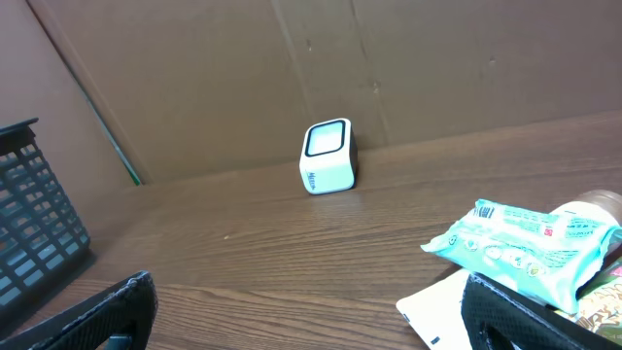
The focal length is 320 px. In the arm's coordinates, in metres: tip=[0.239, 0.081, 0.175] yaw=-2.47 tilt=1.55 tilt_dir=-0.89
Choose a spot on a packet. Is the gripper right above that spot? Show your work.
Packet: pixel (538, 251)
Spot straight below the gripper: below the image
Offset right in the image ≈ 0.135 m
Offset up in the image ≈ 0.112 m
Image right, in the arm's axes = (cos(yaw), sin(yaw)) = (cos(-2.47), sin(-2.47)) = (-0.783, -0.622)
Image up, in the arm's axes = (-sin(yaw), cos(yaw)) = (0.622, -0.783)
Move = offset right * image right + offset up * image up = 0.135 * (-0.783, -0.622) + 0.112 * (0.622, -0.783) = (-0.036, -0.172) m
New position = tip + move = (0.239, 0.081) + (-0.036, -0.172) = (0.203, -0.091) m
Length of the move = sqrt((-0.036)^2 + (-0.172)^2) = 0.176 m
Lined up (within 0.02 m)? 0.176 >= 0.02, so no
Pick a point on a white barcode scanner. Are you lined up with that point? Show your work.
White barcode scanner: pixel (328, 155)
Spot straight below the gripper: below the image
Offset right in the image ≈ -0.011 m
Offset up in the image ≈ 0.424 m
Image right, in the arm's axes = (cos(yaw), sin(yaw)) = (cos(-2.47), sin(-2.47)) = (-0.783, -0.622)
Image up, in the arm's axes = (-sin(yaw), cos(yaw)) = (0.622, -0.783)
Move = offset right * image right + offset up * image up = -0.011 * (-0.783, -0.622) + 0.424 * (0.622, -0.783) = (0.272, -0.325) m
New position = tip + move = (0.239, 0.081) + (0.272, -0.325) = (0.511, -0.244) m
Length of the move = sqrt(0.272^2 + (-0.325)^2) = 0.424 m
Lined up (within 0.02 m)? 0.424 >= 0.02, so no
